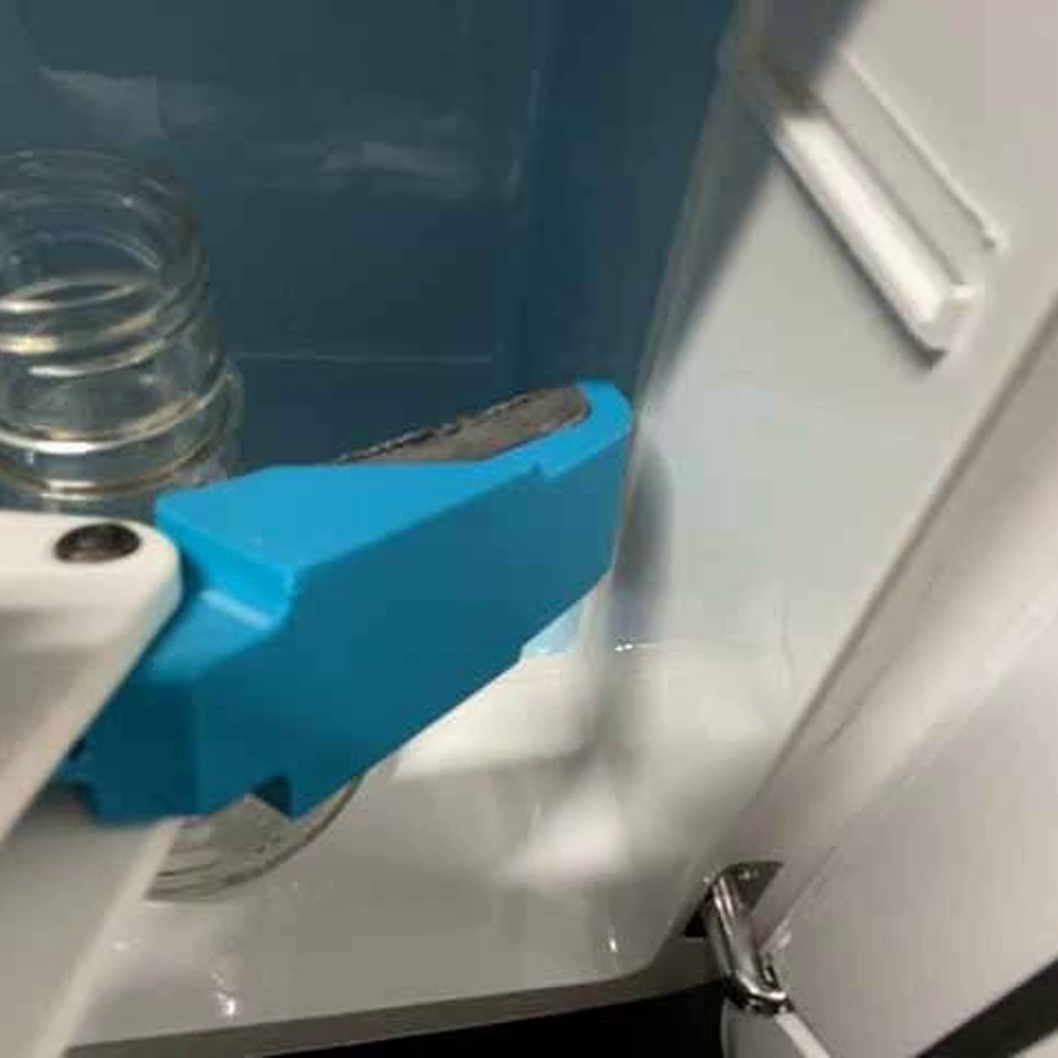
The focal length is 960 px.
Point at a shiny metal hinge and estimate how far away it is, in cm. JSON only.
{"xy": [750, 981], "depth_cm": 17.4}
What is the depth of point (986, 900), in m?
0.124
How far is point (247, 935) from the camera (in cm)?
20.1
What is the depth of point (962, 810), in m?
0.123
